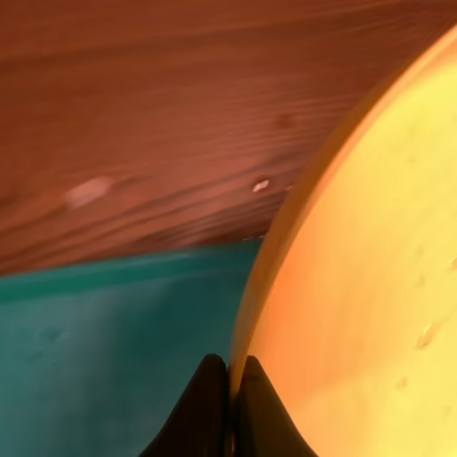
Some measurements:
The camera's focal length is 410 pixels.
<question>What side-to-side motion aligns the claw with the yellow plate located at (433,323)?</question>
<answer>0.059 m to the right.</answer>
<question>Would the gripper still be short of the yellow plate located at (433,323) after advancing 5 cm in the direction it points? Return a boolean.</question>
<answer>False</answer>
